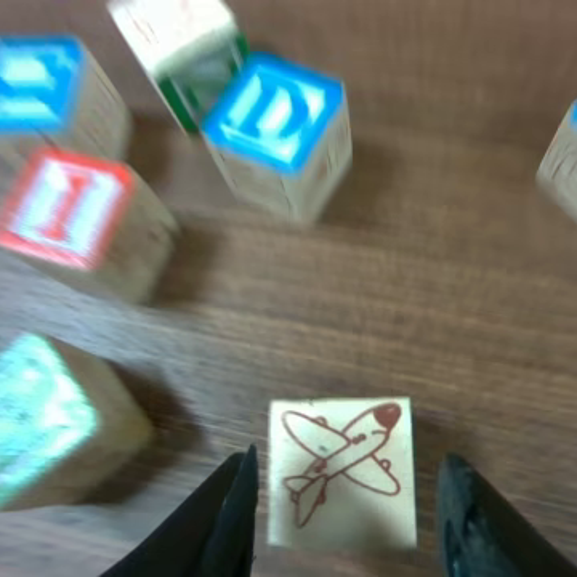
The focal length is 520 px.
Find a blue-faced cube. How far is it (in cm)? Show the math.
Location: (276, 125)
Edges: (248, 200), (312, 72)
Size in pixels = √((312 - 248)² + (200 - 72)²) = 143 px
True size ≈ 4.1 cm
Depth = focal length · true size / size in pixels = 520 · 4.1 / 143 = 14.9 cm
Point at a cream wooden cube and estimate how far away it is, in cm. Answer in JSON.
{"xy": [87, 223], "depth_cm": 13.1}
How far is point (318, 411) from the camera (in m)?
0.108
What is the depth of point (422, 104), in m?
0.174
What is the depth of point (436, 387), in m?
0.141
